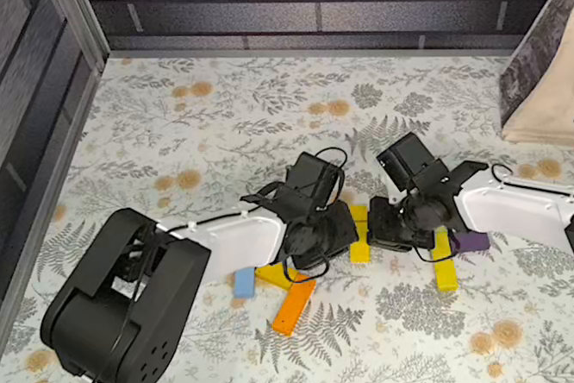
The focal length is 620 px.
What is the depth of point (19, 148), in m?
1.003
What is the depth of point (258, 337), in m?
0.884
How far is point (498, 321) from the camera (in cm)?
90.3
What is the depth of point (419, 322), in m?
0.896
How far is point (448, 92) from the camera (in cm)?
117.8
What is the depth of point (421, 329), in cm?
89.4
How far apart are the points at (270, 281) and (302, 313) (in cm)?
7.1
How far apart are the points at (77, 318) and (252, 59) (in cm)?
78.1
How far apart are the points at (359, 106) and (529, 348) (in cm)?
50.3
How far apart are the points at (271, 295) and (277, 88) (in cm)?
41.0
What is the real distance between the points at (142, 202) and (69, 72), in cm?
34.1
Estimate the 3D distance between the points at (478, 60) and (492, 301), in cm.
49.1
